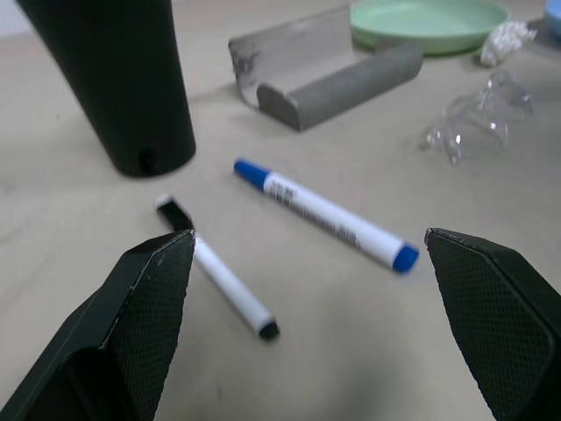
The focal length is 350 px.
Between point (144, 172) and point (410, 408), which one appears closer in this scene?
point (410, 408)

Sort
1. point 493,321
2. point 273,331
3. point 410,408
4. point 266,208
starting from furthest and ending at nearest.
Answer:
point 266,208 > point 273,331 > point 410,408 > point 493,321

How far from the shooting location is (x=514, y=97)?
27.8 centimetres

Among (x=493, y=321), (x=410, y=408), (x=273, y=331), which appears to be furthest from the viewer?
(x=273, y=331)

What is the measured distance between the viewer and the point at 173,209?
19.4cm

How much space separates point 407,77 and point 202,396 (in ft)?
1.00

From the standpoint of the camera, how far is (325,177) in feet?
0.73

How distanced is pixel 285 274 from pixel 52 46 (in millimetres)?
160

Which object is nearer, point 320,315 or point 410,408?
point 410,408

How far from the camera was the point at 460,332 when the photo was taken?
84 millimetres

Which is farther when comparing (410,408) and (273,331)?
(273,331)

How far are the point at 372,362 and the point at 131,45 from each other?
0.612 feet

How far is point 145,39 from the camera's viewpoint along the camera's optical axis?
0.18 m

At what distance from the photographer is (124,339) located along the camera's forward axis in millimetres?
61

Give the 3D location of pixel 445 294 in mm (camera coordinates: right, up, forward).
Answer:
(44, -23, 93)

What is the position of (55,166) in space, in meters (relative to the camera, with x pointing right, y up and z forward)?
(-0.165, 0.032, 0.254)

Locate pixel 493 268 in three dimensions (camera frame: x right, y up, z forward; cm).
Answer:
(4.4, -1.2, 7.1)

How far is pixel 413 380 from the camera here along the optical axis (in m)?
0.12

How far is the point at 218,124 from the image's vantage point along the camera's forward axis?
28.7 centimetres

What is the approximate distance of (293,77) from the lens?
1.099ft

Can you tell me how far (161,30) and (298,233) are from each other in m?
0.13

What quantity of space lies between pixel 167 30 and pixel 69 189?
124 millimetres

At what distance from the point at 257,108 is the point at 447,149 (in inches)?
6.14
